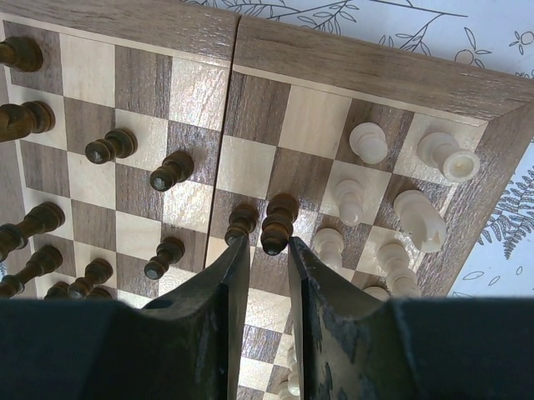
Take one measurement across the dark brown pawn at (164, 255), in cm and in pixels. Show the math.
Real size ≈ 3.0 cm
Edge pixels: (145, 275), (180, 240)
Size in pixels = √((180 - 145)² + (275 - 240)²) = 49 px
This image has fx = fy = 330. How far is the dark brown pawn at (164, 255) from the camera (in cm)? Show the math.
Distance = focal length × real size / size in pixels = 330 × 3.0 / 49 = 20.2 cm
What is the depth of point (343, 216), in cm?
15.0
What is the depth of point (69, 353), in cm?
3.1
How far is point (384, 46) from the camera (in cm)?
14.3
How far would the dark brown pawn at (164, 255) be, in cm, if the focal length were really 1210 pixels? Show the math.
Distance = focal length × real size / size in pixels = 1210 × 3.0 / 49 = 74.1 cm
